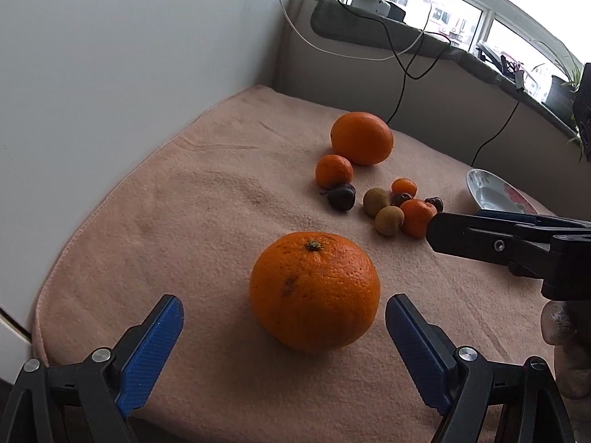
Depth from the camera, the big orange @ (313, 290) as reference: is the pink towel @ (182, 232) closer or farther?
Farther.
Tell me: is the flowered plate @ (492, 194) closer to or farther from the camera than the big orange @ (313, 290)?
Farther.
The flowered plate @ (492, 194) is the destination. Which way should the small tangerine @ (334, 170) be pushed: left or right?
Right.
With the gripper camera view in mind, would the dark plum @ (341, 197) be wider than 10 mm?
Yes.
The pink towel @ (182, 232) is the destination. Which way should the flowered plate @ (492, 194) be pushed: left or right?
Left.
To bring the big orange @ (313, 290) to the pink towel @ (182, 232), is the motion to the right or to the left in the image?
Left.
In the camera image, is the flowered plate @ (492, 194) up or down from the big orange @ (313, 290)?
Up.
